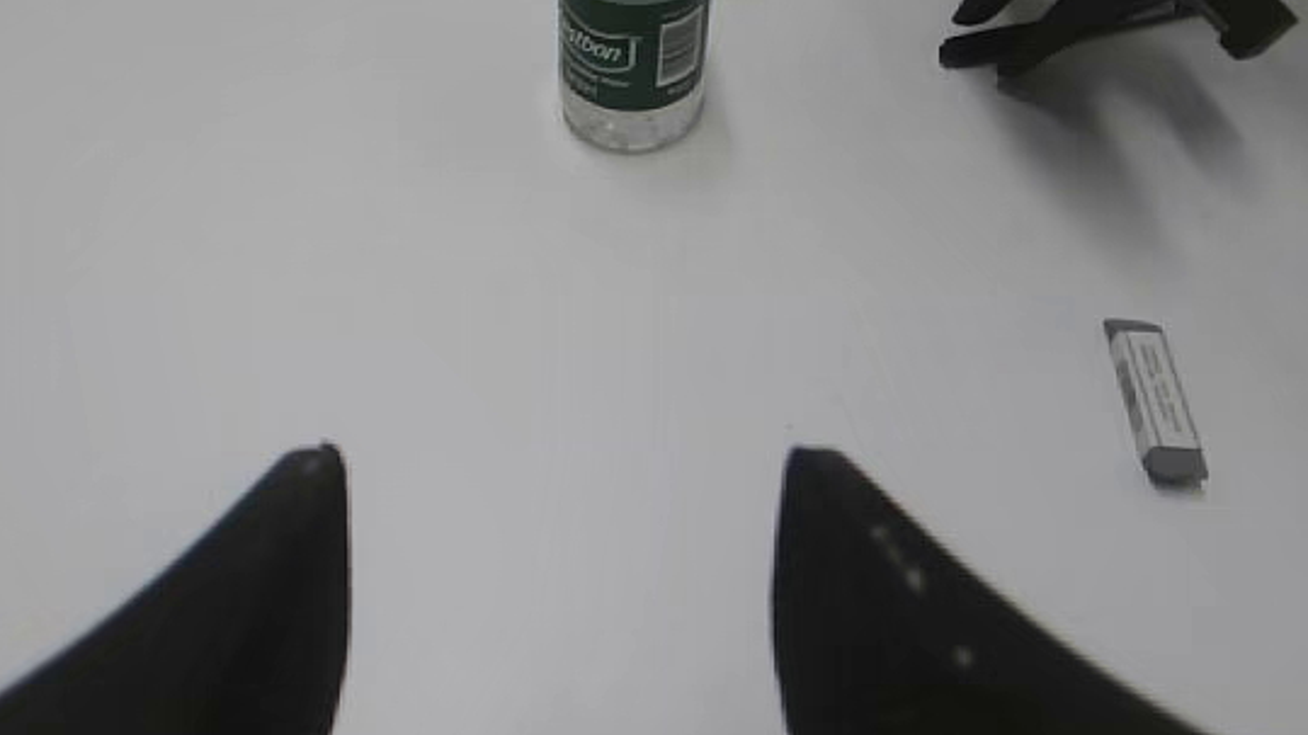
Query: If the goal is to get the eraser nearer the photo's vertical midline, should I tap its left or right side?
Result: right
Query: For someone being photographed and looking back at this camera, is the eraser on their left or right?
Result: left
